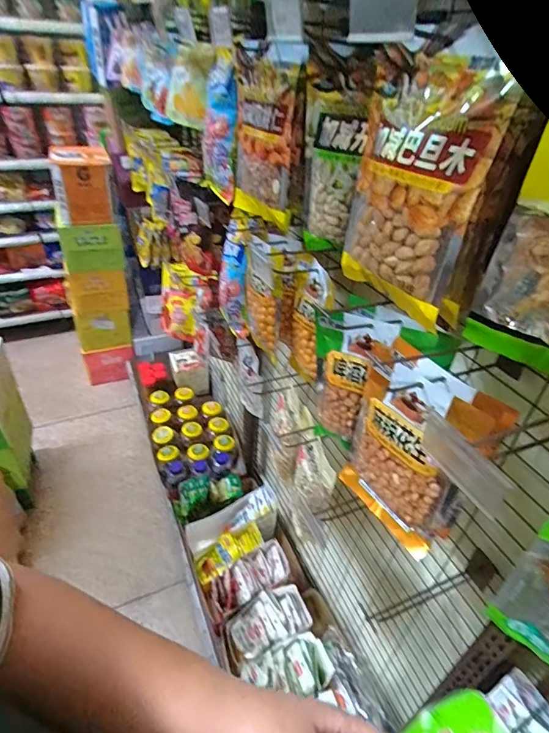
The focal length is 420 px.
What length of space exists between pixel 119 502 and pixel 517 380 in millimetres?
1493

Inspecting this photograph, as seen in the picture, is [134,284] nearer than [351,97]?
No

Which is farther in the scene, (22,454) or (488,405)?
(22,454)

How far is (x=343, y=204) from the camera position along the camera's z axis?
1.963 feet

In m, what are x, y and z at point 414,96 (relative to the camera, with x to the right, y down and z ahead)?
(0.129, -0.249, 0.386)

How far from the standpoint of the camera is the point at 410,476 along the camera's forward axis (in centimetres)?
50.1

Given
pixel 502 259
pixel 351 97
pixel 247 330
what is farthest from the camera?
pixel 247 330

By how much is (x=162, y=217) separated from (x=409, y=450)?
49.99 inches

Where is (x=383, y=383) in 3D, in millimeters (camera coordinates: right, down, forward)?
(137, 21, 527)

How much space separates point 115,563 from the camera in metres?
1.43

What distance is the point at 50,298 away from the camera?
212.3 centimetres

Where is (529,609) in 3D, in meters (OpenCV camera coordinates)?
(0.252, 0.240, 0.415)

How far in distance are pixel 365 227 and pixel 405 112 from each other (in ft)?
0.36

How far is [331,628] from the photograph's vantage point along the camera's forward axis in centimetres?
102.1

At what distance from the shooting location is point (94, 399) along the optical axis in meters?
1.99

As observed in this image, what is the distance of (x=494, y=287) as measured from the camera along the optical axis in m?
0.38

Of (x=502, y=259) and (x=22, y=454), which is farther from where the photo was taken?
(x=22, y=454)

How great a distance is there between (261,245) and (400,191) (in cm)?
37.8

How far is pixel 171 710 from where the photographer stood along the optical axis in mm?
278

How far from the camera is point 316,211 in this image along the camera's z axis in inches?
24.79

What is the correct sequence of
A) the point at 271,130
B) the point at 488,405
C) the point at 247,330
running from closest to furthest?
the point at 488,405
the point at 271,130
the point at 247,330

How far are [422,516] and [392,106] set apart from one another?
458mm

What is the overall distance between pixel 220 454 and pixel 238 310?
2.488ft
